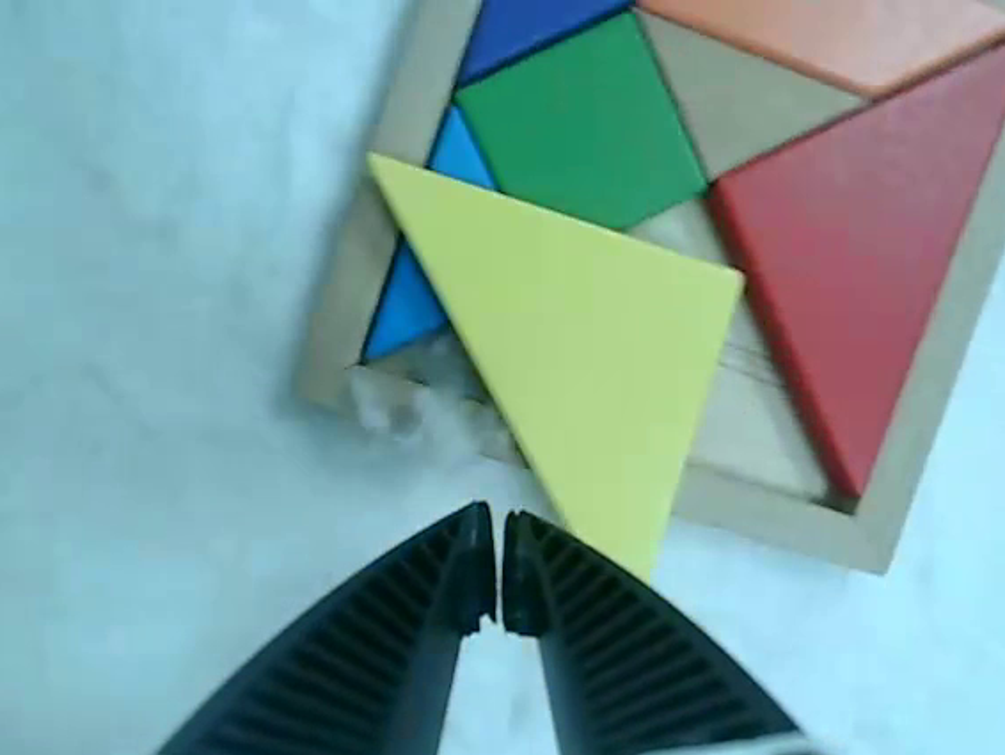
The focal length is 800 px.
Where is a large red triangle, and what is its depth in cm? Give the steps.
Location: (842, 222)
Edges: (719, 179), (946, 266)
Span in the image = √((946 - 719)² + (266 - 179)²) = 243 px
Real span ≈ 5.0 cm
Depth = focal length × real span / span in the image = 800 × 5.0 / 243 = 16.5 cm
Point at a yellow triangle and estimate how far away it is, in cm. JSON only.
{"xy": [590, 327], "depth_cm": 15.4}
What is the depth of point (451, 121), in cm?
15.0
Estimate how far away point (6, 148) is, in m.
0.15
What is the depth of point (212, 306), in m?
0.16
